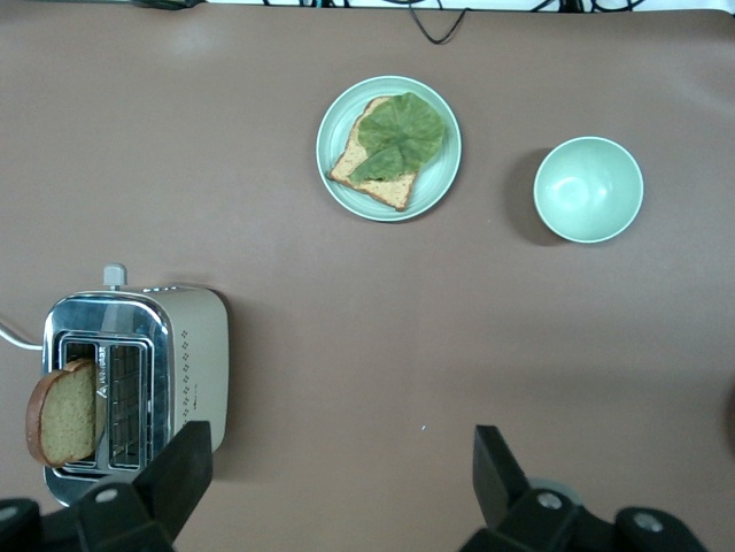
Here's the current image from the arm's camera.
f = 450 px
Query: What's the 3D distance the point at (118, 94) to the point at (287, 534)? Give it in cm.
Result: 70.6
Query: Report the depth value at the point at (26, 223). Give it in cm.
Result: 68.0
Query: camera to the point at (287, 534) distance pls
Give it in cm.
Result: 65.9
